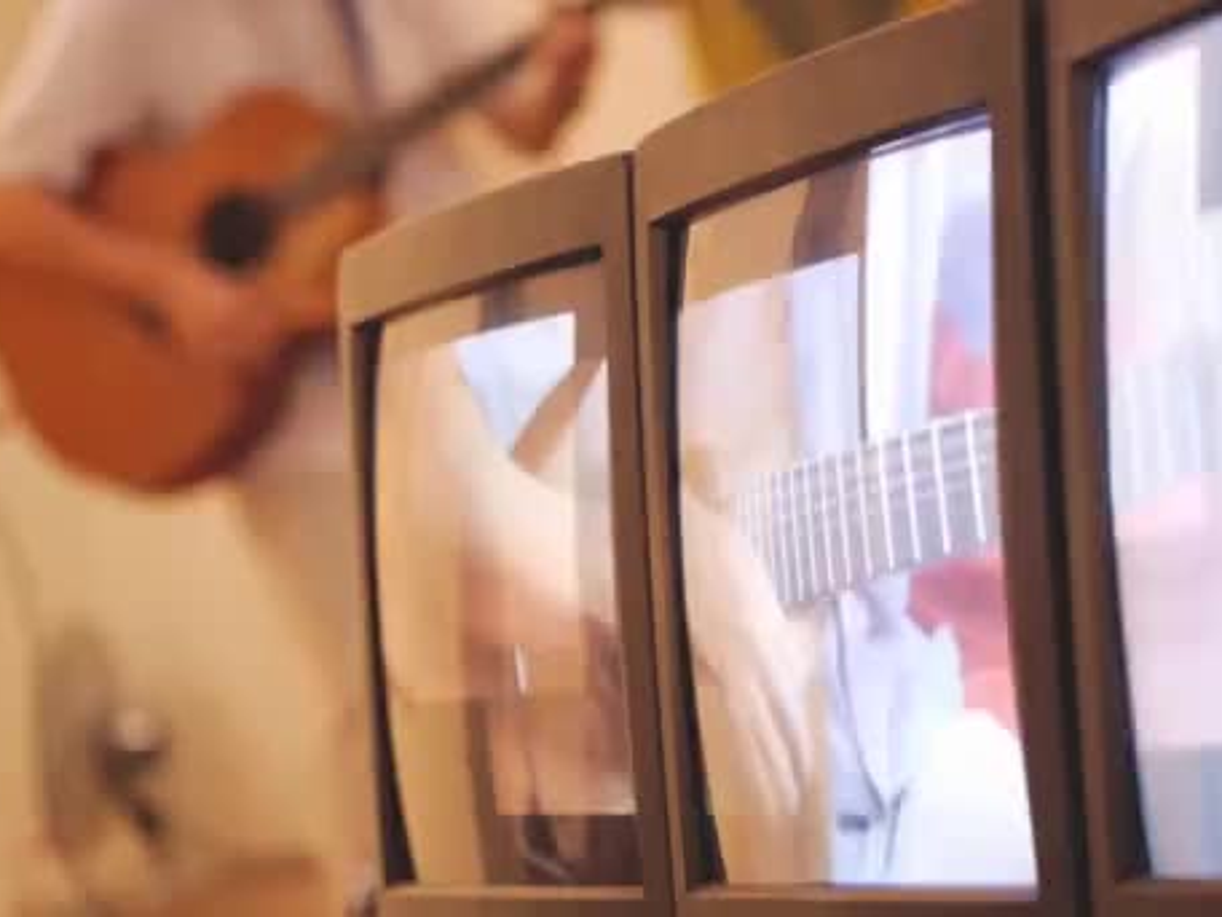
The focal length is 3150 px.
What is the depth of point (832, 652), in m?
1.300
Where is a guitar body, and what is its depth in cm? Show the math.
Pixel: (127, 347)
Edges: (57, 454), (320, 111)
Apparent size = √((320 − 57)² + (454 − 111)²) = 432 px
Actual size ≈ 36.1 cm
Distance from the camera = focal length × actual size / apparent size = 3150 × 36.1 / 432 = 263.2 cm
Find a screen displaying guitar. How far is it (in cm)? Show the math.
Pixel: (856, 524)
Edges: (845, 164), (877, 883)
Apparent size = √((877 − 845)² + (883 − 164)²) = 720 px
Actual size ≈ 29.2 cm
Distance from the camera = focal length × actual size / apparent size = 3150 × 29.2 / 720 = 127.8 cm
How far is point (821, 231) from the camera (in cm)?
129.8
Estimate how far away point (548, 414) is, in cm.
147.9
